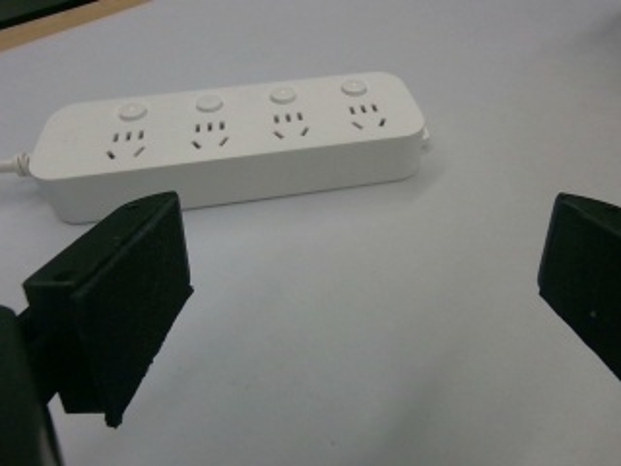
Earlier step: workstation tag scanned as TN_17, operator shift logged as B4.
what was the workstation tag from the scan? The workstation tag was TN_17.
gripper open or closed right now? The gripper is open, with a wide gap between its fingers.
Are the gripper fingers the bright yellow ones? No, the gripper fingers are black or very dark, not yellow.
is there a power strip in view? Yes, there is.
In this picture, how far from the camera is the power strip seen at 229,150 in cm? Use a full sentence. From the lens, the power strip seen at 229,150 is about 21.5cm away.
